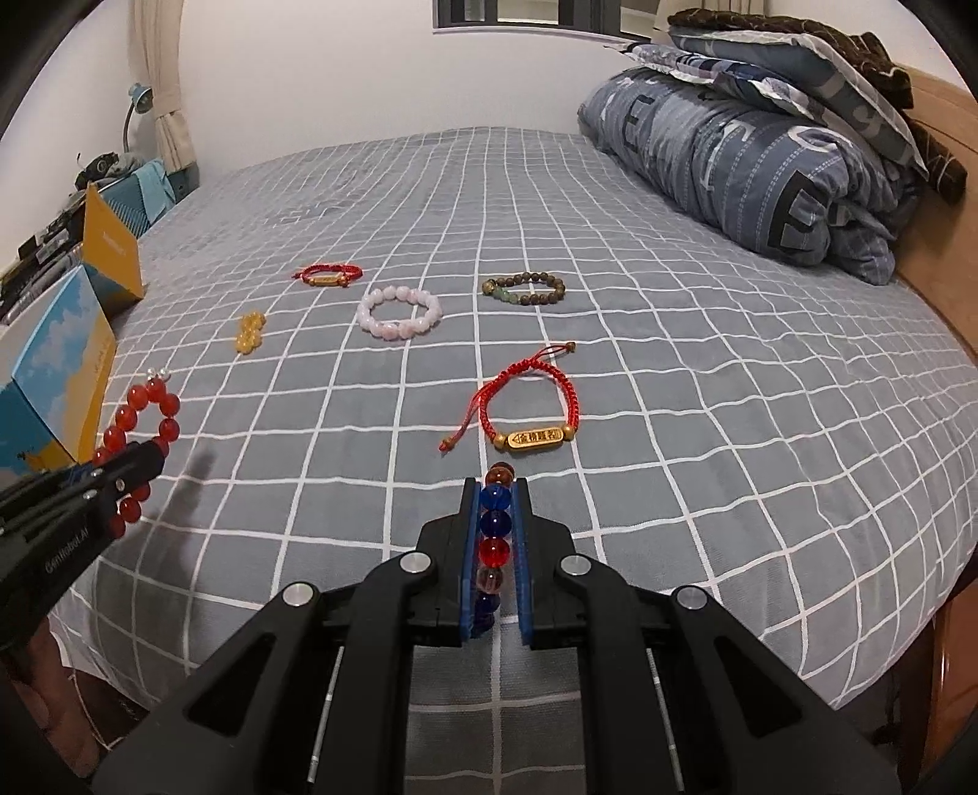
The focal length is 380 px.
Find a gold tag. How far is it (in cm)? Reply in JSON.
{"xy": [544, 437], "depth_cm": 19.6}
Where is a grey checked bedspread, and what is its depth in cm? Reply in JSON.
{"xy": [775, 443], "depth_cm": 19.1}
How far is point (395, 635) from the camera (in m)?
0.053
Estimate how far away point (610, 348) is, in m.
0.261
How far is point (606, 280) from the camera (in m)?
0.333
